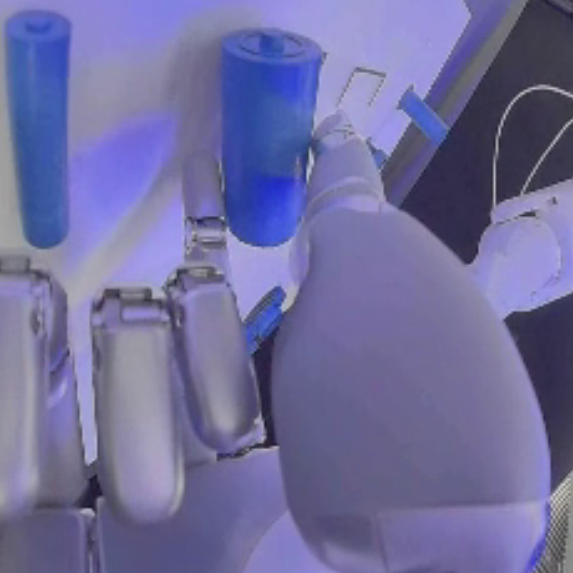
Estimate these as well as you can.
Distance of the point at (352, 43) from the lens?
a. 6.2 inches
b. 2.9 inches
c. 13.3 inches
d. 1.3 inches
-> a. 6.2 inches
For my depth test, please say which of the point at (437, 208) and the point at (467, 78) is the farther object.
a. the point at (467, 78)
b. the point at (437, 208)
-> b. the point at (437, 208)
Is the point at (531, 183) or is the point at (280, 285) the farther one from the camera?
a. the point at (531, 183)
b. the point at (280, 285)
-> a. the point at (531, 183)
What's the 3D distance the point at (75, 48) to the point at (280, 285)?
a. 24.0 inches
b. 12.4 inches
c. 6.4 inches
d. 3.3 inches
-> b. 12.4 inches
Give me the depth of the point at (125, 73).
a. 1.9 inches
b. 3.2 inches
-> b. 3.2 inches
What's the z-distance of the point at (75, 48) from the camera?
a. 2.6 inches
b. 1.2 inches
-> a. 2.6 inches
